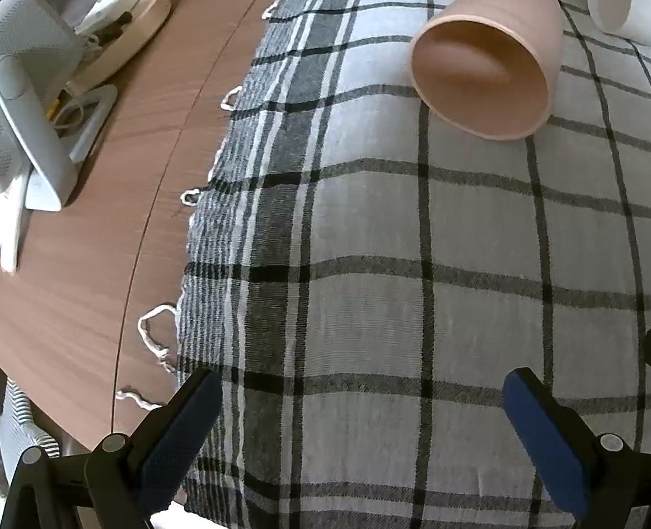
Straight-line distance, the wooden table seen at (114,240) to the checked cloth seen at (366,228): 18 centimetres.
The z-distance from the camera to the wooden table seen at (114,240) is 22 centimetres.
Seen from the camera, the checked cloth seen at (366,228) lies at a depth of 16 centimetres.
